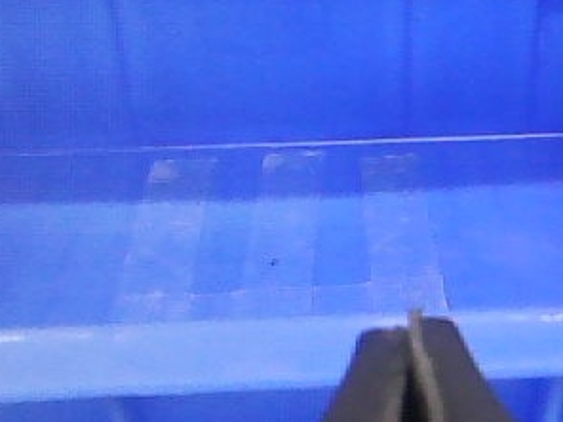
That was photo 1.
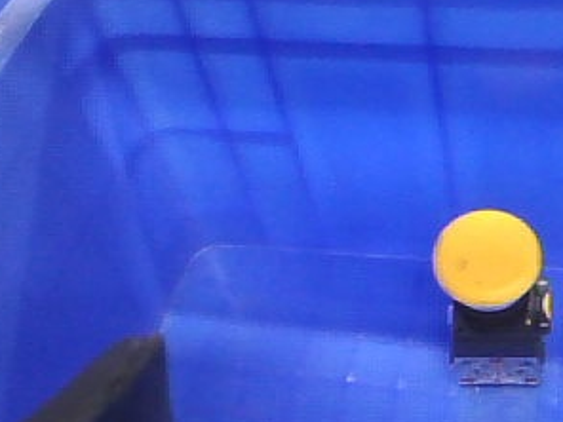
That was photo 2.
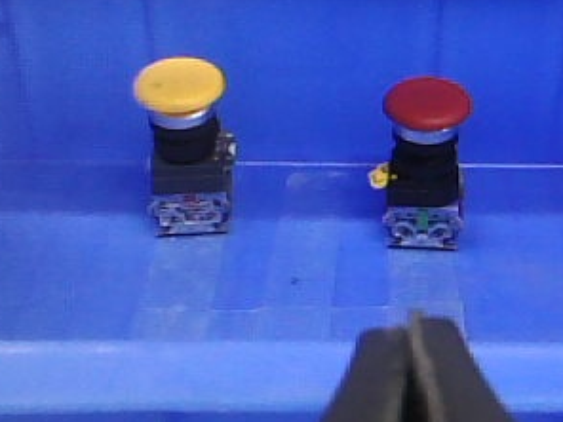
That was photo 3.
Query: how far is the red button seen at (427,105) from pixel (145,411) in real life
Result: 10.5 in.
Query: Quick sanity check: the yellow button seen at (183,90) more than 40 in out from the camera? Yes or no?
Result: No.
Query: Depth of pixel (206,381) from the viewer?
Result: 6.0 in.
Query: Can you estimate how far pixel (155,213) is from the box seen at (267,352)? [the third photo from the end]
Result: 12.1 in.
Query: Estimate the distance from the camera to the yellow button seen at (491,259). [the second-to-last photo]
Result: 12.8 in.
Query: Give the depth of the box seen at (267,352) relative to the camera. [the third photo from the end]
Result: 5.8 in.
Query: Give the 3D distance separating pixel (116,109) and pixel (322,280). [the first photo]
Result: 5.7 in.
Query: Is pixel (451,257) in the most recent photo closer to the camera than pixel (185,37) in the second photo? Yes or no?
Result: No.
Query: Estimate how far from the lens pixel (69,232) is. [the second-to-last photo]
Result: 14.3 in.
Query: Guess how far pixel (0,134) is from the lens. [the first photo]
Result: 19.2 in.
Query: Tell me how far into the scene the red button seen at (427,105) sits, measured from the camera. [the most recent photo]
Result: 15.6 in.
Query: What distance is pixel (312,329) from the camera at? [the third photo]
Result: 15.6 in.
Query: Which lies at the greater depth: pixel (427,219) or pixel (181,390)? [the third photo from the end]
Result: Pixel (427,219).
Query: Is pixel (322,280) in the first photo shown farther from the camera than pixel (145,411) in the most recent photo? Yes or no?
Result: Yes.
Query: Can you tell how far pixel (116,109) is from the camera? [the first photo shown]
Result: 18.7 in.
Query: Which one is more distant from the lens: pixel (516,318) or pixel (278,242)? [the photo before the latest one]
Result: Pixel (278,242).
